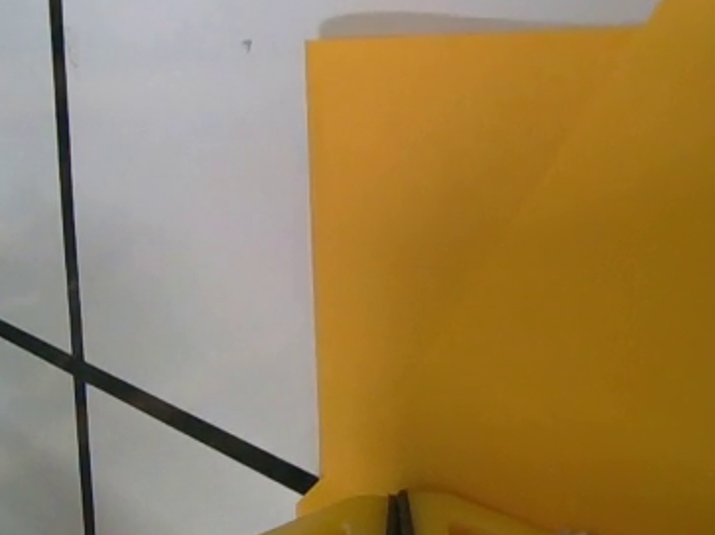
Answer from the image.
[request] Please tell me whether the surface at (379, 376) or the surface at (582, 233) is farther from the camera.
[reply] surface at (379, 376)
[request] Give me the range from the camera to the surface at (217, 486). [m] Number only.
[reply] 0.120
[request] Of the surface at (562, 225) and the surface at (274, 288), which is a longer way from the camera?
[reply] surface at (274, 288)
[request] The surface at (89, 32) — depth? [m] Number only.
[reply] 0.119
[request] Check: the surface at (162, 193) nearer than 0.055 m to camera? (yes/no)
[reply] No.
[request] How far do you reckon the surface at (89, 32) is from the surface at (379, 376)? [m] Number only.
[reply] 0.071
